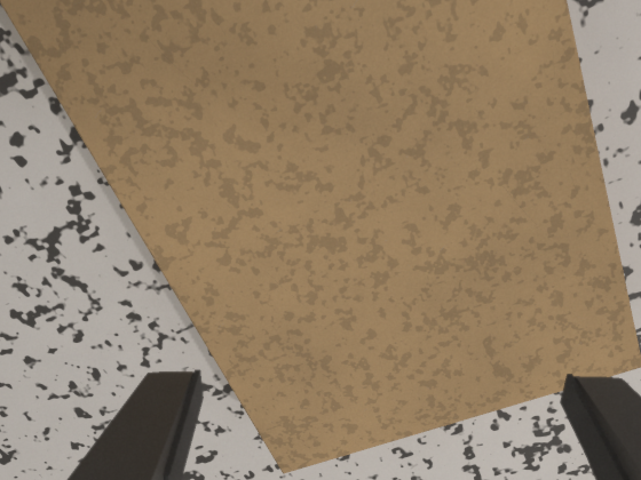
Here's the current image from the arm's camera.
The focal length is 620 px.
Q1. From the viewpoint of this shot, is the box seen at [350, 186] under 10 inches away? Write 1 for yes and 0 for no.
A1. 1

Q2. camera to pixel [387, 161] distance pls
Roughly is fine.
A2. 7 inches

Q3. Give me the depth of pixel [294, 258]. Roughly is fine.
A3. 8 inches

Q4. What depth does the camera see pixel [568, 65] at? Roughly is fine.
A4. 7 inches

Q5. Compute the norm of the vector from pixel [381, 437] to the box seen at [350, 186]. Roughly is fine.
A5. 4 inches

Q6. Pixel [593, 229] is how far from pixel [294, 258]? Roughly is fine.
A6. 4 inches

Q7. depth of pixel [381, 437]
Roughly is fine.
A7. 9 inches

